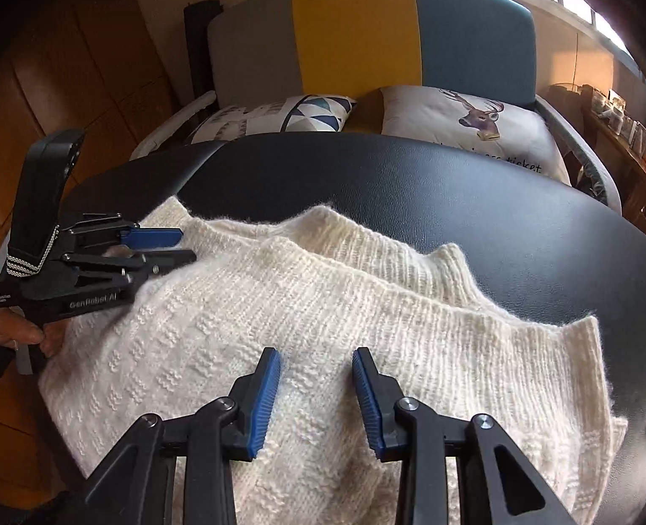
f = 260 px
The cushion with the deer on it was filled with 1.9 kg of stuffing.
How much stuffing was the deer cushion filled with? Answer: The deer cushion was filled with 1.9 kg of stuffing.
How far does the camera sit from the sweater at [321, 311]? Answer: 5.7 in.
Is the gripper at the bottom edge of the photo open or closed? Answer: It is open
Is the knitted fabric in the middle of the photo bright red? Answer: No, the knitted fabric is cream-white.
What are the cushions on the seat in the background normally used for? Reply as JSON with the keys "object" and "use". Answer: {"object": "cushion", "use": "resting or leaning on comfortably while sitting"}
